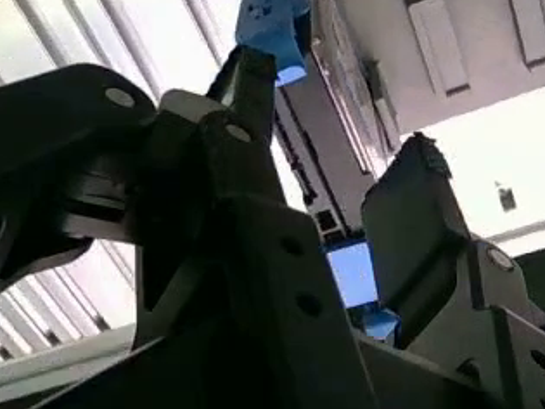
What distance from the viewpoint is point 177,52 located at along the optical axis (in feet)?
1.18

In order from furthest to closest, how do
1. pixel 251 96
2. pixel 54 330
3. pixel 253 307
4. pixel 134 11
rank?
pixel 54 330 → pixel 134 11 → pixel 251 96 → pixel 253 307

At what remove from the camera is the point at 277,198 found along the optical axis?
10.1 cm

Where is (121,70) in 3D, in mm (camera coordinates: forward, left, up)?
(366, 80, 72)

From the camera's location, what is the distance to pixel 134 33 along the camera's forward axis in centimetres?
35.3

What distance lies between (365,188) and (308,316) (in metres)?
0.14

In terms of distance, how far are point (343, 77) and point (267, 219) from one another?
0.15 m

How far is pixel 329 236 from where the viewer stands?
22.8 centimetres

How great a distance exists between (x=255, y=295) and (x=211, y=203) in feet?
0.07

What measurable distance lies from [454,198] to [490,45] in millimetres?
233

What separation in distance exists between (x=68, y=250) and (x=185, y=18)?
0.26 m

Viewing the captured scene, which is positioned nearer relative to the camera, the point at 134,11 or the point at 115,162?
the point at 115,162

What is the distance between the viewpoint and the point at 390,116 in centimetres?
32.6

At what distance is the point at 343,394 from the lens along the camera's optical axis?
0.07m

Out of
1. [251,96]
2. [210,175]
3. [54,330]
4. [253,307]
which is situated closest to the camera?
[253,307]

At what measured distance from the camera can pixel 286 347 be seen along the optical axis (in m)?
0.07

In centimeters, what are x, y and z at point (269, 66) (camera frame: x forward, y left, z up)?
(14.2, 0.1, 2.9)

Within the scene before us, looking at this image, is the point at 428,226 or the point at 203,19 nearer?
the point at 428,226

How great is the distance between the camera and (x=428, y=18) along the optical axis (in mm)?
326

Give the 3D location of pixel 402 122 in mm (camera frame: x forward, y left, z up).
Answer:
(368, -70, 45)

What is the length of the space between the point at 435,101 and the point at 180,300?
291 millimetres

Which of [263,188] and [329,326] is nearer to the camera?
[329,326]

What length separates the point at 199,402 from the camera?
0.07m
